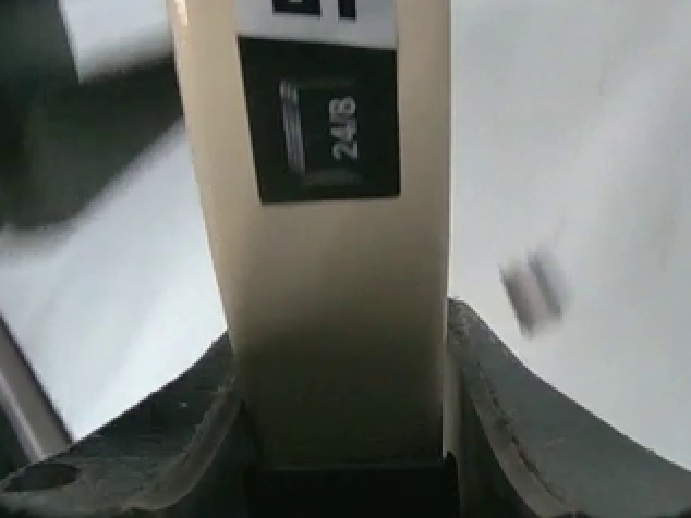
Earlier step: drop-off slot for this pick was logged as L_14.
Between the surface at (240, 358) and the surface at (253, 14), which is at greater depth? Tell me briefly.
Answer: Looks like the surface at (240, 358).
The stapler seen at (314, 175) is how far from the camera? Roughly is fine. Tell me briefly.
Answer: Somewhere near 9 cm.
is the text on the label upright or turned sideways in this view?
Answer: The text is turned sideways.
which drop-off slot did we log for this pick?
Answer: The logged drop-off slot was L_14.
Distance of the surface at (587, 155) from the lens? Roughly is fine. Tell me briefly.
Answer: Approximately 31 cm.
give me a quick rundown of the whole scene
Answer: Two dark gripper fingers are on either side of a smooth beige item with a dark printed label. Behind it is a pale, blurry surface with a small blurred object on the right and a dark shape at the upper left.
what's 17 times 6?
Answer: It's 102
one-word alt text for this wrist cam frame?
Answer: Gripper
